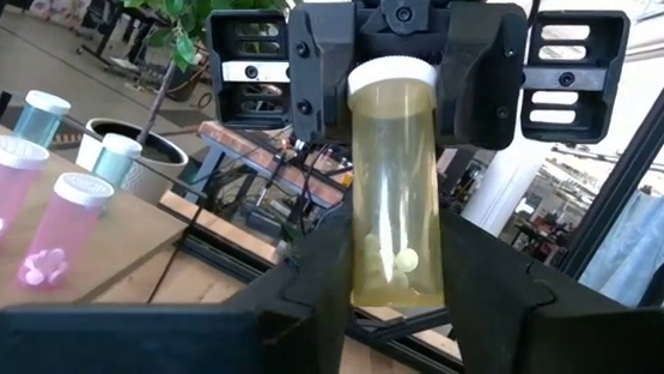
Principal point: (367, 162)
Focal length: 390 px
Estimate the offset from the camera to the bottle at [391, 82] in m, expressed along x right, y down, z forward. 0.007, -0.022, 0.107
